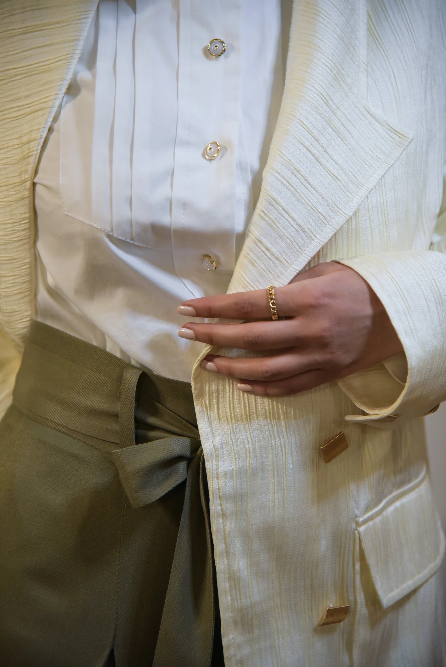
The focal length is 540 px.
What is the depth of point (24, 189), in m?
0.408
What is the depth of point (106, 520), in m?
0.427
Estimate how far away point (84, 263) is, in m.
0.412
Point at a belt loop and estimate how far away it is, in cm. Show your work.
Location: (128, 405)
Opposite edges: (123, 448), (130, 364)
Span in the image = √((130 - 123)² + (448 - 364)²) = 84 px
True span ≈ 6.6 cm
Depth = focal length × true span / span in the image = 540 × 6.6 / 84 = 42.4 cm
